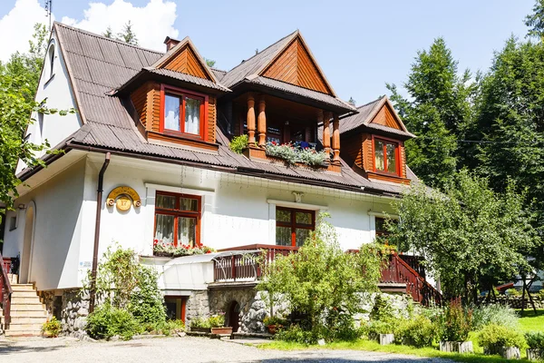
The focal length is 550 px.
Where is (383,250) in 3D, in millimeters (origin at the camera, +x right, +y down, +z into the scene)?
(2886, 1764, 14133)

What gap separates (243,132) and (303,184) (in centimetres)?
303

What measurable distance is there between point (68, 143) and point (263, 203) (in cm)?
693

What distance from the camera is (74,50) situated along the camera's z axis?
18.4 metres

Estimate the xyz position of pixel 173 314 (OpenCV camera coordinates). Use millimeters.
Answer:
(-2887, 3899, 16094)

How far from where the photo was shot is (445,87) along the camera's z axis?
3228 centimetres

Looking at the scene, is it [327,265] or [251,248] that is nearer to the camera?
[327,265]

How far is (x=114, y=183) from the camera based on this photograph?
15.4 meters

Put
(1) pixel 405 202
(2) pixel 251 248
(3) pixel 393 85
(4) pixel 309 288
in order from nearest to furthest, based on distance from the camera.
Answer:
(4) pixel 309 288
(2) pixel 251 248
(1) pixel 405 202
(3) pixel 393 85

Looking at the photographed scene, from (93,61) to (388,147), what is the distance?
1178cm

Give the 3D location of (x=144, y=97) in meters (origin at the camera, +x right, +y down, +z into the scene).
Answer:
(-3.88, -2.55, 16.70)

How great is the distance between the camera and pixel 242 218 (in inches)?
696

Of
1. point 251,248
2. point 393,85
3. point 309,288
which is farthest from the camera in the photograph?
point 393,85

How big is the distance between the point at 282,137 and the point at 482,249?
834cm

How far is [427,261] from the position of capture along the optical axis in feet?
56.9

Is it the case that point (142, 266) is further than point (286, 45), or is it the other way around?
point (286, 45)

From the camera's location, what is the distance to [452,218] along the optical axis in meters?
17.0

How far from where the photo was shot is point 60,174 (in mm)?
16906

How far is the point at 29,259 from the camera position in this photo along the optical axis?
18.8 m

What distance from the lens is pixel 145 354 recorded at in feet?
33.7

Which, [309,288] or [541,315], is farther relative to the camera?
[541,315]

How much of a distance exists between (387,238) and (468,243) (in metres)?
4.94

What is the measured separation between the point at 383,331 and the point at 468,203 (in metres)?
7.08
